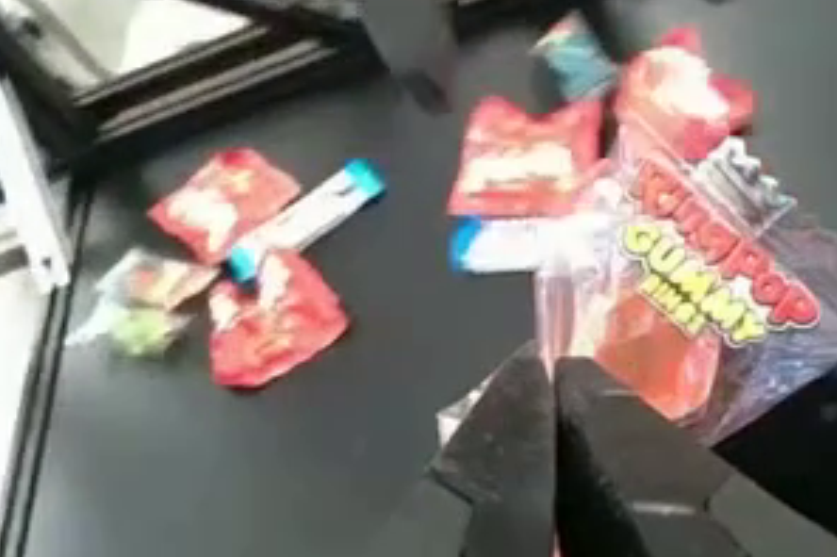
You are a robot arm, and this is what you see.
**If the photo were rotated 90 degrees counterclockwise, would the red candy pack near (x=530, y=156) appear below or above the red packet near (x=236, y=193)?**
above

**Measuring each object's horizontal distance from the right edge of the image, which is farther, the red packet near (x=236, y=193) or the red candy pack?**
the red packet

